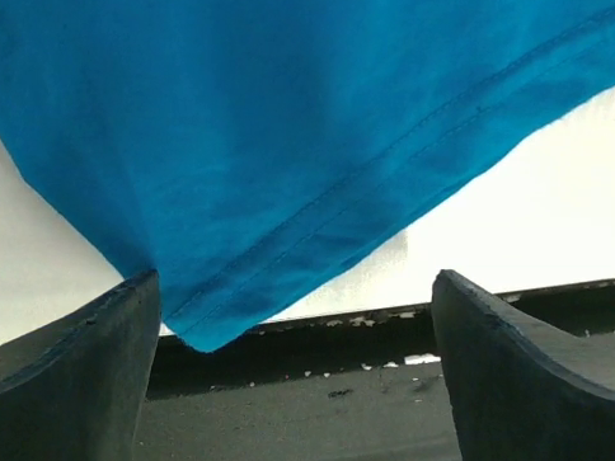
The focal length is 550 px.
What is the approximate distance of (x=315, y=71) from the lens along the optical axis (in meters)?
0.134

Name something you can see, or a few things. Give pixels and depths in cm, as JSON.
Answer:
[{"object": "sleeve hem", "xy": [355, 186], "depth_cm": 15.1}]

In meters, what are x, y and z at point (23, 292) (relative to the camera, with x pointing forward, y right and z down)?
(0.152, -0.080, 0.017)

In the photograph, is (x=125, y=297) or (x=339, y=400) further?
(x=339, y=400)

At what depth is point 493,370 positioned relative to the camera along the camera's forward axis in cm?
10.3

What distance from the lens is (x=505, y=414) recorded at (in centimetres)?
9.8

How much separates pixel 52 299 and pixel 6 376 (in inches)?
3.17

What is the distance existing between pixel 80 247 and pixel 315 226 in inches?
2.56

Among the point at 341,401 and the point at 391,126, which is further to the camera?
the point at 341,401

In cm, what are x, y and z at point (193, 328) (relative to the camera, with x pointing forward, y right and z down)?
(16.2, -3.4, 2.9)

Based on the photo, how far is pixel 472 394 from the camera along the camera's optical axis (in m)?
0.116

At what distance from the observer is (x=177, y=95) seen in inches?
5.18

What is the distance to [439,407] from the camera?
0.649 feet

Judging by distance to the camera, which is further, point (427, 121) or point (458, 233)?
point (458, 233)

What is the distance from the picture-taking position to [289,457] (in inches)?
7.82

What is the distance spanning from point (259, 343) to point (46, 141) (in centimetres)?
8.8

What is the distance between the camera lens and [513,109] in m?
0.147

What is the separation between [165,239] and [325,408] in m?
0.084
